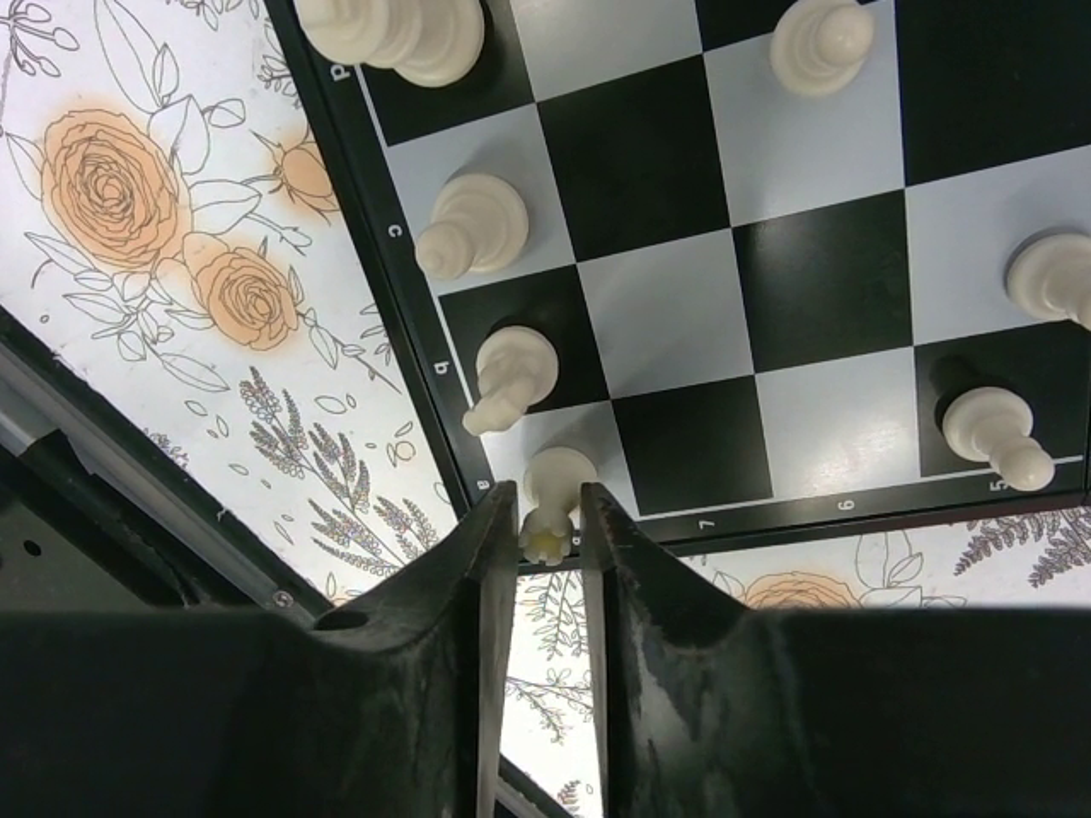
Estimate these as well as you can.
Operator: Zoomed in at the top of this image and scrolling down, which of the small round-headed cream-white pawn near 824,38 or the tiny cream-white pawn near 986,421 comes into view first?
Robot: The small round-headed cream-white pawn.
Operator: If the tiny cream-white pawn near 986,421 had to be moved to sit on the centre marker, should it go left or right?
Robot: Left.
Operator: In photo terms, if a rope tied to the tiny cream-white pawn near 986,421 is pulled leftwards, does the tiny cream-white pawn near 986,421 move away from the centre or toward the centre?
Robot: Toward the centre.
